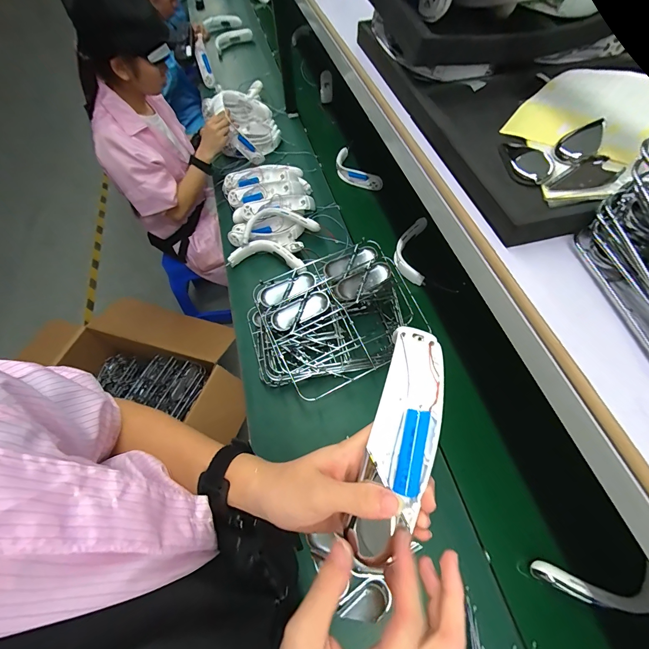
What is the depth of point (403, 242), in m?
0.913
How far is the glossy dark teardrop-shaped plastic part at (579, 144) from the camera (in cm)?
42.2
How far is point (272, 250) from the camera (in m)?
0.909
